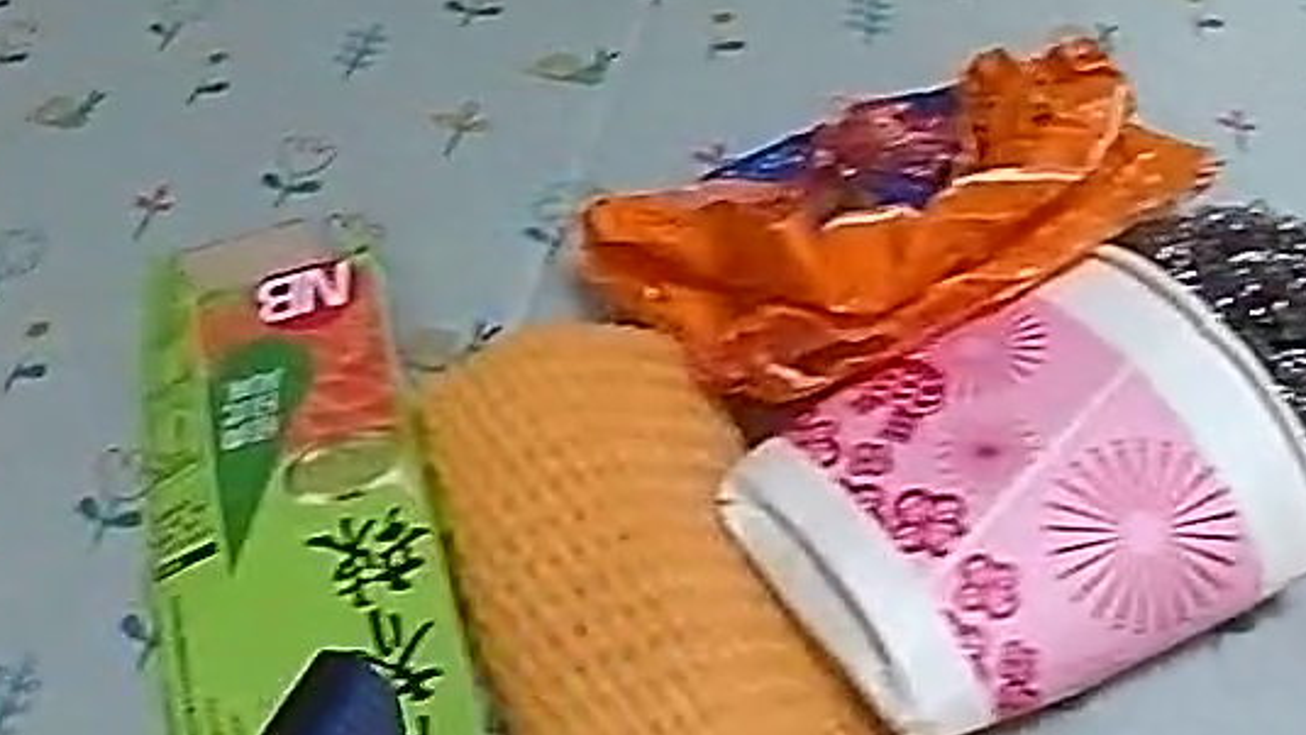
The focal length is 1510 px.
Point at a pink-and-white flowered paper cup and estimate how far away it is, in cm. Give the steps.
Position in the image: (1063, 511)
Opposite edges: (806, 624), (1272, 381)
Apparent span = √((1272 - 806)² + (624 - 381)²) = 526 px
Actual span ≈ 9.3 cm
Depth = focal length × actual span / apparent span = 1510 × 9.3 / 526 = 26.7 cm
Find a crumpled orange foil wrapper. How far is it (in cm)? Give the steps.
Position in the image: (892, 242)
Opposite edges: (653, 329), (1131, 90)
Apparent span = √((1131 - 653)² + (329 - 90)²) = 534 px
Actual span ≈ 10.6 cm
Depth = focal length × actual span / apparent span = 1510 × 10.6 / 534 = 30.0 cm
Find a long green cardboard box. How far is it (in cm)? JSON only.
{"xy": [318, 597], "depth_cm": 23.8}
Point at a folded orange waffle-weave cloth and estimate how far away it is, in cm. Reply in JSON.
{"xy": [684, 706], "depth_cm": 23.1}
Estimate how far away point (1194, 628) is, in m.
0.250
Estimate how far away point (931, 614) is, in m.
0.238
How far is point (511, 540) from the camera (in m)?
0.252
